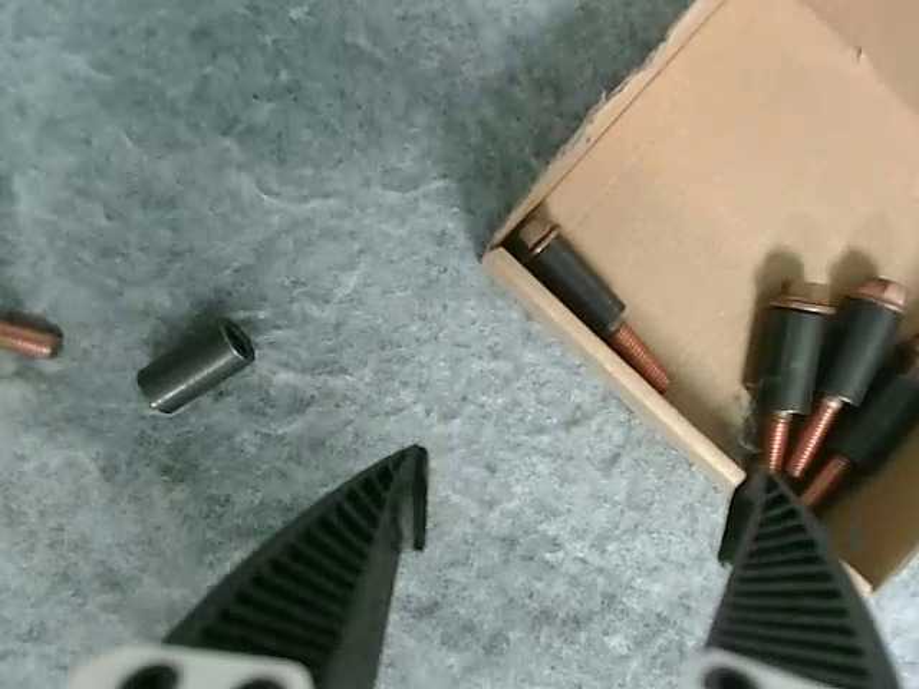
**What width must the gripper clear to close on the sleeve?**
1.9 cm.

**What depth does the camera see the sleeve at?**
21.1 cm.

